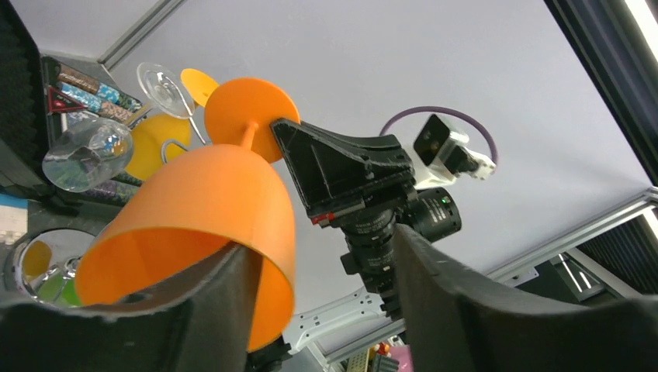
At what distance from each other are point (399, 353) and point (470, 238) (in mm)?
522

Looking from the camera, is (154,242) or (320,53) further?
(320,53)

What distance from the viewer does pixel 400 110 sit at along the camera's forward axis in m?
0.804

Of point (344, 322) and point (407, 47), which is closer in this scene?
point (344, 322)

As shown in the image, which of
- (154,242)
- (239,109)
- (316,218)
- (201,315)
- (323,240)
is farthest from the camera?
(323,240)

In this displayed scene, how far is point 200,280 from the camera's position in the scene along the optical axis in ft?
0.274

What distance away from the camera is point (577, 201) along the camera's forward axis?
0.785 meters

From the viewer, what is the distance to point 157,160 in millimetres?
473

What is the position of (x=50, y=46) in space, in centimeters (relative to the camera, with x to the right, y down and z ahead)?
(-62.5, -31.0, 73.0)

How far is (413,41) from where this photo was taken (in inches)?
30.23

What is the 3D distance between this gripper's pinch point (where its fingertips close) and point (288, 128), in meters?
0.129

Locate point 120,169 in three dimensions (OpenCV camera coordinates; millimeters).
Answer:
(-256, -21, 398)

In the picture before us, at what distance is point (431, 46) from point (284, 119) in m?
0.629

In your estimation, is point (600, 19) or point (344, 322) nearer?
point (344, 322)

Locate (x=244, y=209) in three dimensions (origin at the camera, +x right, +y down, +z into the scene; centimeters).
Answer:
(-3.5, 0.9, 13.3)

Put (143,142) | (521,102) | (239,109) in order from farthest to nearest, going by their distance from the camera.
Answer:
1. (521,102)
2. (143,142)
3. (239,109)

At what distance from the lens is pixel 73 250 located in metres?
0.507

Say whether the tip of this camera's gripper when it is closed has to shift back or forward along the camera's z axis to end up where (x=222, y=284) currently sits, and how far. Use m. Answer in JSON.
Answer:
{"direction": "back", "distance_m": 0.064}

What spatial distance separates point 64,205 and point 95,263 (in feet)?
1.698

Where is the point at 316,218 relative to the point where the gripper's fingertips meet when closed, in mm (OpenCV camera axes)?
(-13, 9, 139)

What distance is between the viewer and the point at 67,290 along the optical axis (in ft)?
1.551

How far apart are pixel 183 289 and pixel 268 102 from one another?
19.6 cm

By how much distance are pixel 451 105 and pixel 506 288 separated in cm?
77.3

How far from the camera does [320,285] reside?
940 millimetres

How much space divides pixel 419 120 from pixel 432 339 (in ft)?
2.498

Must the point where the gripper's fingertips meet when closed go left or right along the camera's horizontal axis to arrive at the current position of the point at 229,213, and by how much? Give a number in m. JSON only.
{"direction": "left", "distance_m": 0.038}

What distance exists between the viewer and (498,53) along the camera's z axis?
74.4 centimetres
